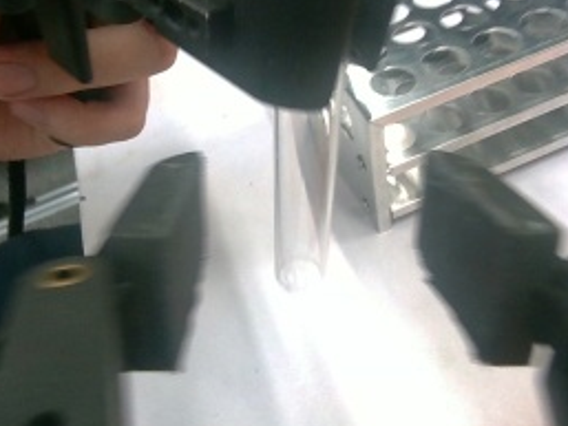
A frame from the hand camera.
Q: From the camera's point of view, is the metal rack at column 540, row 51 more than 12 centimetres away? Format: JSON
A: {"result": true}
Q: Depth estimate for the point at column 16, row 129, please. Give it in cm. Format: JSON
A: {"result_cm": 18.4}
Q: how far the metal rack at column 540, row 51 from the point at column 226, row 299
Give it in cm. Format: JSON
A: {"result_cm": 17.1}
